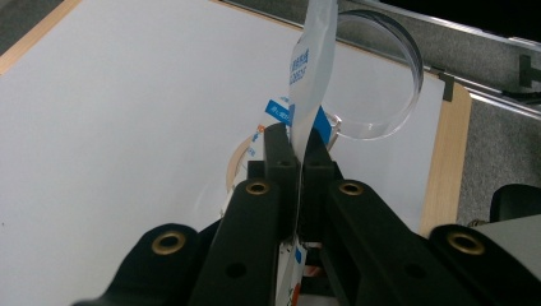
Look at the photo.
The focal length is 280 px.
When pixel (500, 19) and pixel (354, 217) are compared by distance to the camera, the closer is pixel (354, 217).
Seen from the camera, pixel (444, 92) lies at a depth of 0.361 m.
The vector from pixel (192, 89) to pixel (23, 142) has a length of 0.187 m.
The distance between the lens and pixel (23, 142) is 0.296 m.
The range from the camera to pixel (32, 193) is 0.274 m.
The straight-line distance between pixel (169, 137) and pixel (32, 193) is 0.142 m.
